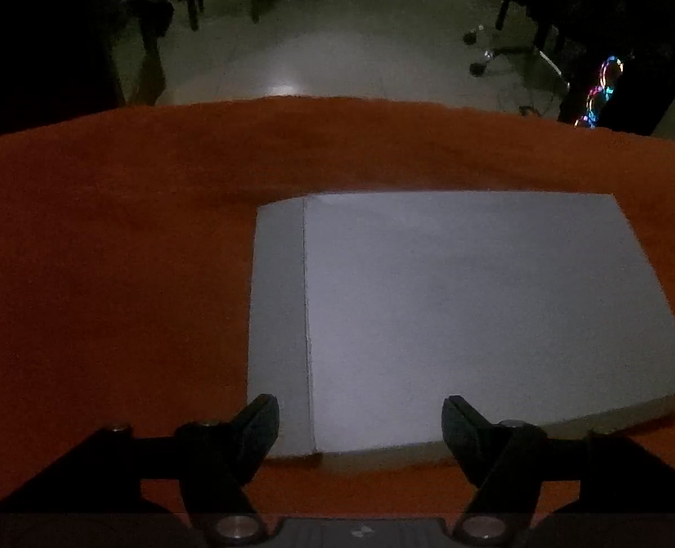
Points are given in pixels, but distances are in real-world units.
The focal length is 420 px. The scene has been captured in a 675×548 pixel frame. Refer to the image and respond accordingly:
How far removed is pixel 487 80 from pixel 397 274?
4.817 ft

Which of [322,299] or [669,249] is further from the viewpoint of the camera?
[669,249]

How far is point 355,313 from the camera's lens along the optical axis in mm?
326

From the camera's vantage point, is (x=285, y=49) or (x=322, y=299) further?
(x=285, y=49)

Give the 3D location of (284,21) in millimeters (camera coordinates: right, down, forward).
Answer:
(-270, -1249, 1787)

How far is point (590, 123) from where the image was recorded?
3.485 ft

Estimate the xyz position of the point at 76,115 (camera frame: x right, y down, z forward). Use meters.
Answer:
(-0.658, -0.408, 0.853)

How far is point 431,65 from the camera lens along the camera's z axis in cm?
152.0

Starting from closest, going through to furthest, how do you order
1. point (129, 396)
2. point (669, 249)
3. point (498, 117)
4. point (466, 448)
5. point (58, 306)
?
point (466, 448)
point (129, 396)
point (58, 306)
point (669, 249)
point (498, 117)

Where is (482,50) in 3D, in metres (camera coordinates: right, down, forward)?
(0.639, -1.031, 1.640)

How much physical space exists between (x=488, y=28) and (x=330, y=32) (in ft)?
2.554

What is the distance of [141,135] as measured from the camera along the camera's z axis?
0.454 meters

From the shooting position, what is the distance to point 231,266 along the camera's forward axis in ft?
1.164

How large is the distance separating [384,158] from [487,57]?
4.513 feet

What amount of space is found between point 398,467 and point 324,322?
0.401ft

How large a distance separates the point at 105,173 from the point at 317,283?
0.950 feet

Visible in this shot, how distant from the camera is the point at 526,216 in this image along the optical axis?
38.9 cm

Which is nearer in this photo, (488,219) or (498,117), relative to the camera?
(488,219)

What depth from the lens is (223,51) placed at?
1.591 metres

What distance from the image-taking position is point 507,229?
1.242 ft

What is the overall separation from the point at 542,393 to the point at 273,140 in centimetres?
36.9

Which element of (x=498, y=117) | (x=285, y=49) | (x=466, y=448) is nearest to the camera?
(x=466, y=448)

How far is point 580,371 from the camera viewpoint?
11.39 inches
